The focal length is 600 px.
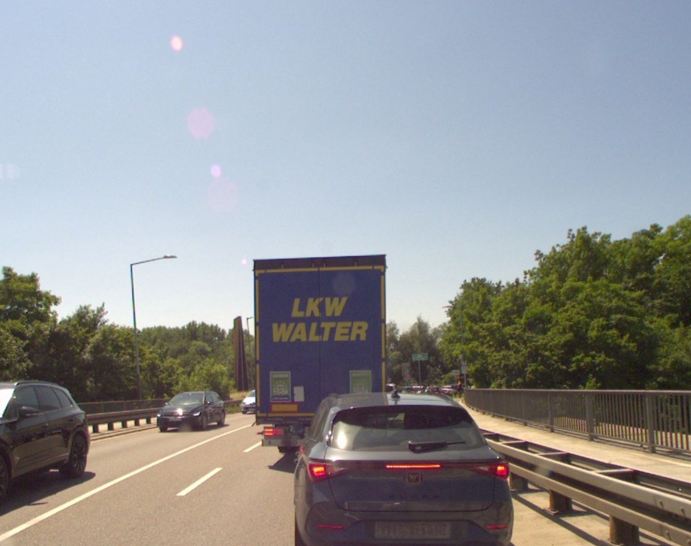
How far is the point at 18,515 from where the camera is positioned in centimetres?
653

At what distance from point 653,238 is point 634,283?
8655 millimetres

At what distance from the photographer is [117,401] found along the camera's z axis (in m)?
33.1

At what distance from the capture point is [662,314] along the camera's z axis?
58.8m

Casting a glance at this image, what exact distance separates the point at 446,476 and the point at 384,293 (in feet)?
24.4

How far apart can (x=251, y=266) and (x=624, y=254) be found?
63560 mm

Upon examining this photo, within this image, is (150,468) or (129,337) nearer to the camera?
(150,468)

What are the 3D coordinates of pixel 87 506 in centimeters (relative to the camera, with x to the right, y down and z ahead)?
(-333, 293, 704)

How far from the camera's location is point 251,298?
466 inches

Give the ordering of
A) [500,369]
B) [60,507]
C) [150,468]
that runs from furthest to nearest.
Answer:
[500,369] > [150,468] > [60,507]

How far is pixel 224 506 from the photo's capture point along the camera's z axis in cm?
716

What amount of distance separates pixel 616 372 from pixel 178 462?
40093 mm

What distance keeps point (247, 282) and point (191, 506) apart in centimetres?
542

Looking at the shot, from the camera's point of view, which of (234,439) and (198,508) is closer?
(198,508)

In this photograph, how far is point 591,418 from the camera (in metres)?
12.2

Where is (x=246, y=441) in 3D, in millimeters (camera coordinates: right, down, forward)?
(-2915, 4769, 16610)

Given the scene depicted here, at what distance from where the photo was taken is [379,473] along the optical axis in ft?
13.8

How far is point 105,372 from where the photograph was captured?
30.9 m

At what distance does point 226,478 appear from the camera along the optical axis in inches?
379

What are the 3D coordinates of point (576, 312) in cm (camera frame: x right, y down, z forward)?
(1650, 308, 4608)

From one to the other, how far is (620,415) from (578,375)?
123 feet

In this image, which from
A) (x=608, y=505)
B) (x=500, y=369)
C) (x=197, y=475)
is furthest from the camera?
(x=500, y=369)

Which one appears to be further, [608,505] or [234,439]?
[234,439]
